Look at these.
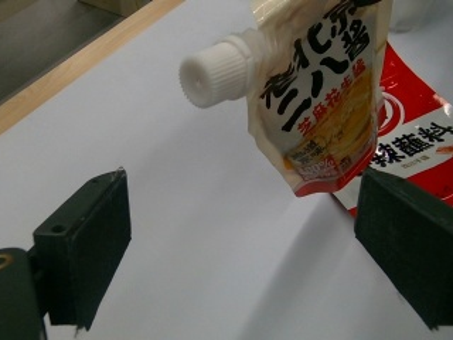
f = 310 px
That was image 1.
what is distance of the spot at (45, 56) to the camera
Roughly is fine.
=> 153 centimetres
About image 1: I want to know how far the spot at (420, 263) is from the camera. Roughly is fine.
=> 8 centimetres
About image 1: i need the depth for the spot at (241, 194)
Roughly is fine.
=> 28 centimetres
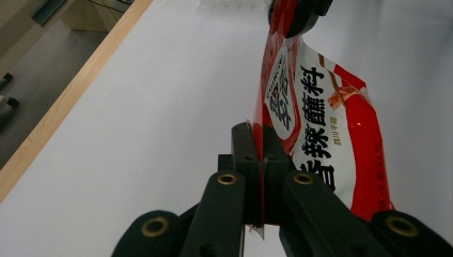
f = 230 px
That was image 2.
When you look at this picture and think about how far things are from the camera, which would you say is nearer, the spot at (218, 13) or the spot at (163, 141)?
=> the spot at (163, 141)
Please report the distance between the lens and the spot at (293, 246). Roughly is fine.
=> 7 centimetres
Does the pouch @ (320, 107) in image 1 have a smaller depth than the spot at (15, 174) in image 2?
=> yes
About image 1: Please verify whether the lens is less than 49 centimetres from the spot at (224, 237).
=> yes
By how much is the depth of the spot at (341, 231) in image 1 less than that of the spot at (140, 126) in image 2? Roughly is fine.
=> 7 centimetres
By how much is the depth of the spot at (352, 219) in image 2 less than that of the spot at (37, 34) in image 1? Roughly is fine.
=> 160 centimetres
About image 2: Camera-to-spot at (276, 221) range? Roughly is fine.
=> 8 centimetres
